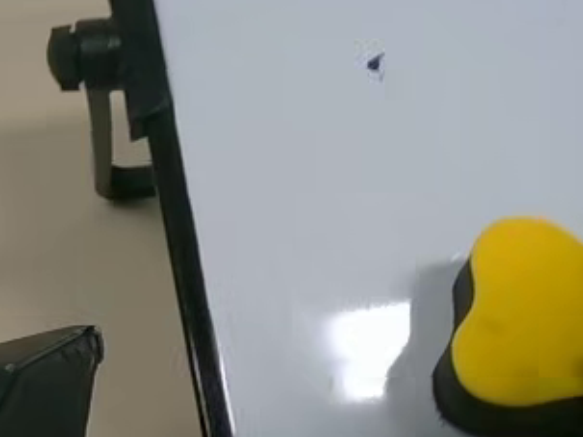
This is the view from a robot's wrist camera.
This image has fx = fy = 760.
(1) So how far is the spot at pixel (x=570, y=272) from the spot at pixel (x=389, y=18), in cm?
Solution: My estimate is 6.7 centimeters.
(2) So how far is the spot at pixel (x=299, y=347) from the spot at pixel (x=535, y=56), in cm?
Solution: My estimate is 8.2 centimeters.
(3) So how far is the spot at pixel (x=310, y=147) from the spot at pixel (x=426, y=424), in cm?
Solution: My estimate is 5.5 centimeters.
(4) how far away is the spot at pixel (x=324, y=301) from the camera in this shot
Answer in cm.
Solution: The spot at pixel (x=324, y=301) sits about 13.3 centimeters away.
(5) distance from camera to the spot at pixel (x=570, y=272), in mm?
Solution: The depth is 124 millimeters.
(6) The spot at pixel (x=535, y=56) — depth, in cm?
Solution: I'd estimate 16.2 centimeters.
